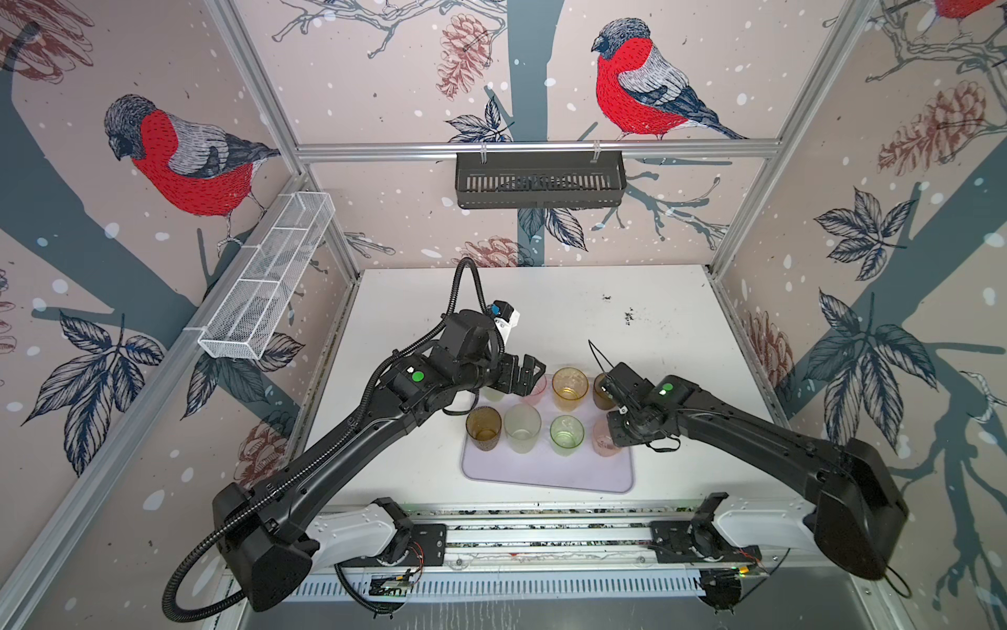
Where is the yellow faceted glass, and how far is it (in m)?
(568, 387), 0.941 m
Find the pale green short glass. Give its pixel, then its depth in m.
(491, 394), 0.939 m
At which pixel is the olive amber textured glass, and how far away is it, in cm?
(484, 426), 85.4 cm
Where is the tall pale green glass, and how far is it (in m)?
(522, 421), 0.816 m
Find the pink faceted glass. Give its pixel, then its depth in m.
(542, 386), 0.880 m
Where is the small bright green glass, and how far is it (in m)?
(567, 432), 0.874 m
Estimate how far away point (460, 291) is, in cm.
54.7
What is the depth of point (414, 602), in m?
0.694
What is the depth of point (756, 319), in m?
1.066
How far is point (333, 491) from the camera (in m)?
0.433
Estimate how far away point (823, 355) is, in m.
0.826
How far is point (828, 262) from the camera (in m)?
0.797
